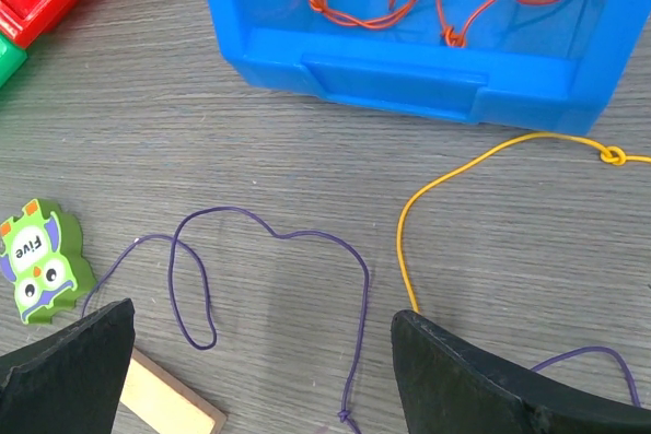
(1) Is the blue bin at (x=532, y=75) currently positioned left of the claw? Return a boolean.
Solution: false
(2) Horizontally in the photo, is the path from the blue bin at (x=532, y=75) to the red box at (x=20, y=21) to the right or to the left?
Solution: left
(3) Would the fingertips overshoot the red box at (x=20, y=21) if the gripper advanced 50 centimetres? Return a boolean.
Solution: true
(4) If the gripper picked up the blue bin at (x=532, y=75), would it bring it closer to the camera or farther from the camera to place it at the red box at (x=20, y=21)?
Solution: farther
